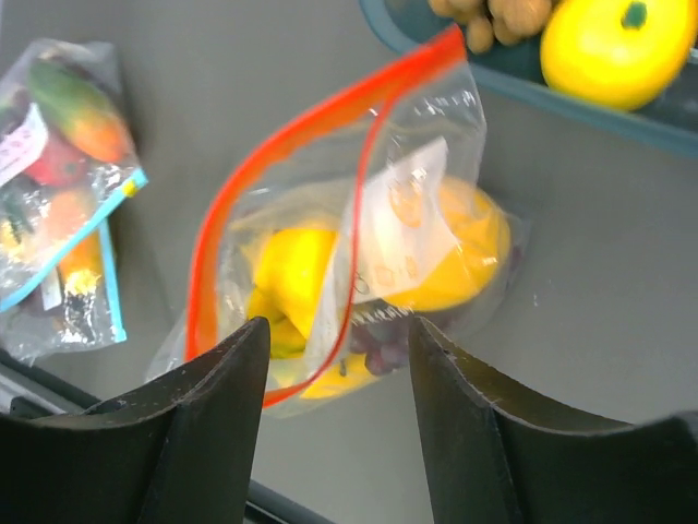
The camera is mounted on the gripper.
> Reading the camera's view from left to right, is the gripper reached after the yellow lemon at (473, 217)?
no
> Which half of the frame is the worse place to drop a tool that must not touch the round yellow fruit at (612, 54), left or right?
right
> If the image were rotated 180 degrees, which side of the round yellow fruit at (612, 54) would the yellow lemon be on, left or right?
right
> If a printer prints this photo starting from its bottom edge, which of the yellow lemon or the round yellow fruit at (612, 54) gets printed first?
the yellow lemon
> If you crop this photo a little at a time from the bottom edge, which of the yellow lemon or the round yellow fruit at (612, 54) gets cut off first?
the yellow lemon
